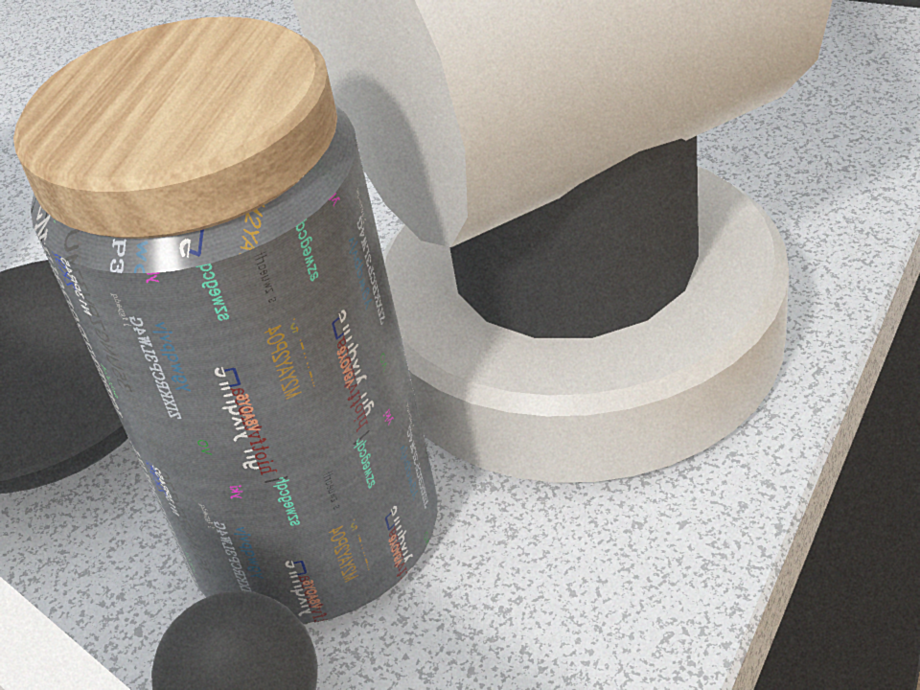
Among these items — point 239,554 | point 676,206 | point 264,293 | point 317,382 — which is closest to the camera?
point 264,293

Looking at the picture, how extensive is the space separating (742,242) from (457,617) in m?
0.141

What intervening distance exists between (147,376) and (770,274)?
0.184 m

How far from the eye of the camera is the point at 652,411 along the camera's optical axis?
13.53 inches

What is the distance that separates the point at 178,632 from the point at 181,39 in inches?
5.38

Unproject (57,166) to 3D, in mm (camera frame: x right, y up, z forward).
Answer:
(-80, 35, 252)

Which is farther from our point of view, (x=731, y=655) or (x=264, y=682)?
(x=731, y=655)

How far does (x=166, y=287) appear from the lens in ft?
0.844

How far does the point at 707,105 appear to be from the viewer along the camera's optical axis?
0.315 m

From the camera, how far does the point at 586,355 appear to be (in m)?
0.353

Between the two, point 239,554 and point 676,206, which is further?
point 676,206

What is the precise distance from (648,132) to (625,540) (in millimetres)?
112

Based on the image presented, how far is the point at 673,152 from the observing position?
0.333m

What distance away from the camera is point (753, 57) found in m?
0.311

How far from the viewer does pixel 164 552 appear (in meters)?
0.367

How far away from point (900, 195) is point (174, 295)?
0.932 feet

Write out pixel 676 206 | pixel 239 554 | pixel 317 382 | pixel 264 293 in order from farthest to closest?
pixel 676 206 > pixel 239 554 > pixel 317 382 > pixel 264 293

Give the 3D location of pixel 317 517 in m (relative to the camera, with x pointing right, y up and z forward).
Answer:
(-0.035, -0.042, 0.309)

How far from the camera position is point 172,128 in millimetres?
256

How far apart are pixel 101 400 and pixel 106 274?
16.6 centimetres

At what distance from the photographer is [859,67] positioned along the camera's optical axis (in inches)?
19.94

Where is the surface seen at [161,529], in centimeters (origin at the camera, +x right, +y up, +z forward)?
(-8.8, -5.4, 37.4)
